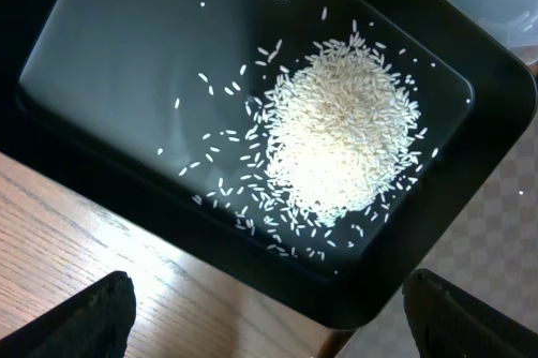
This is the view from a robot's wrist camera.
- offset from gripper axis to the black tray at 70,72: left by 12 centimetres, then up by 3 centimetres
- the black tray at 70,72 forward separation from the jaw tips along the gripper's axis: 14 centimetres
